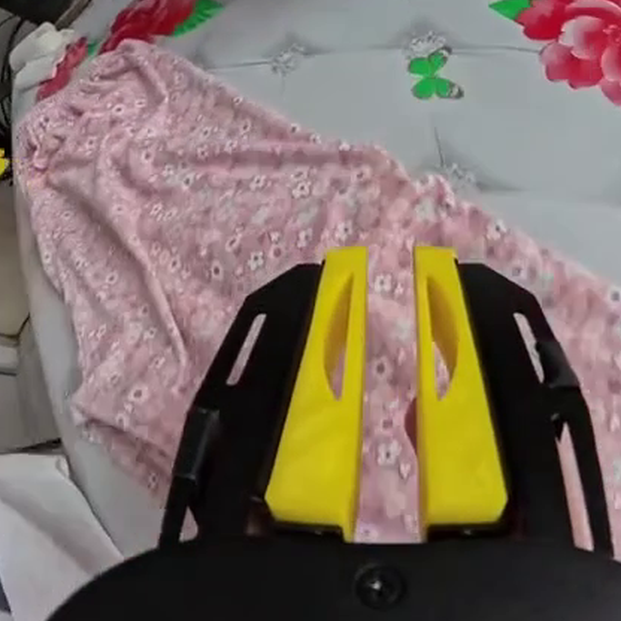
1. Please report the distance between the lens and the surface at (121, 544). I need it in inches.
The camera is 11.5 inches from the surface at (121, 544).
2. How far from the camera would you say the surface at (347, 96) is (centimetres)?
I'd estimate 27.0 centimetres.
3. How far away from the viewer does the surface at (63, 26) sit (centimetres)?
I'd estimate 56.9 centimetres.
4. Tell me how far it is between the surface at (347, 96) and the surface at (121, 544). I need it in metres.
0.380 metres
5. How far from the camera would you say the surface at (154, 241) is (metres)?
Looks like 0.319 metres.
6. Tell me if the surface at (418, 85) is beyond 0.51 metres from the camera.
No
